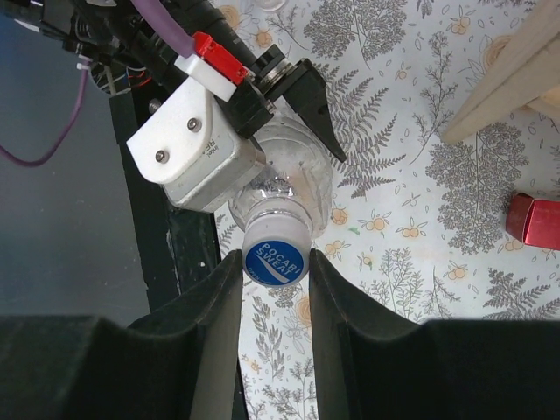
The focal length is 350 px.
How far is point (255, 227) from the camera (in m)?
0.14
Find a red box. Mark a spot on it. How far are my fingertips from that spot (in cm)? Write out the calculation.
Where the fingertips would meet: at (277, 258), depth ~ 14.9 cm
Red box: at (534, 218), depth ~ 28.6 cm
Forward = object depth - fingertip depth = 28.6 - 14.9 = 13.7 cm
Right of the fingertips ~ 21.5 cm
Down from the fingertips ~ -1.5 cm
Distance = sqrt(forward**2 + right**2 + down**2) = sqrt(13.7**2 + 21.5**2 + (-1.5)**2) = 25.5 cm
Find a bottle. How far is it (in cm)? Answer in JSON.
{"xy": [281, 210], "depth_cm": 14.9}
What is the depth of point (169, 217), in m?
0.46
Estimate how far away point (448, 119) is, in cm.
34.2
